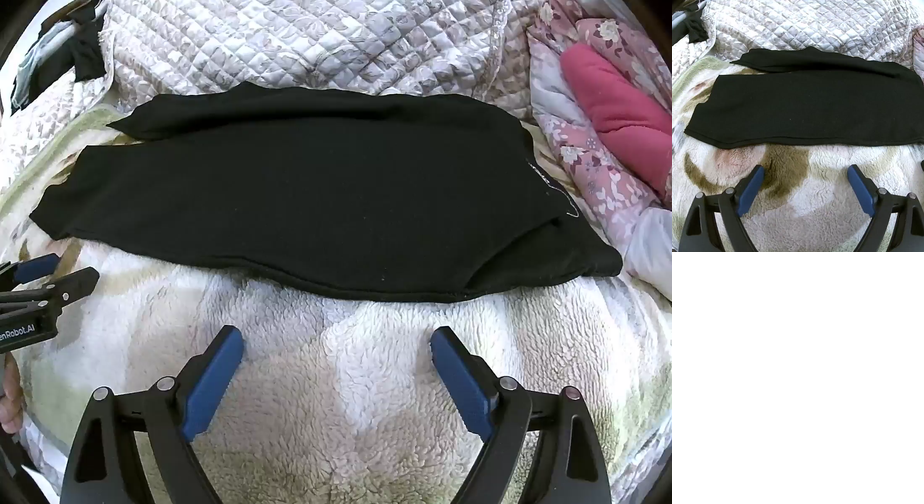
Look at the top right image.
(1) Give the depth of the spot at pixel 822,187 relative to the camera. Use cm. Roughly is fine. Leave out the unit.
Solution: 10
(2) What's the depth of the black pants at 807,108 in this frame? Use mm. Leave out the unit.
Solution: 152
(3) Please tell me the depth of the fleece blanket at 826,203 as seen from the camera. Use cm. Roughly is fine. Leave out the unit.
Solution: 9
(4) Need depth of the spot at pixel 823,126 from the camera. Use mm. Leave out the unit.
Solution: 128
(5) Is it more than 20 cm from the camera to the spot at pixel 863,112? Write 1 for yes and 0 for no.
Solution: 0
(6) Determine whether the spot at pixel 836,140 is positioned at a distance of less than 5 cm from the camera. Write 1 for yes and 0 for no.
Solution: 0
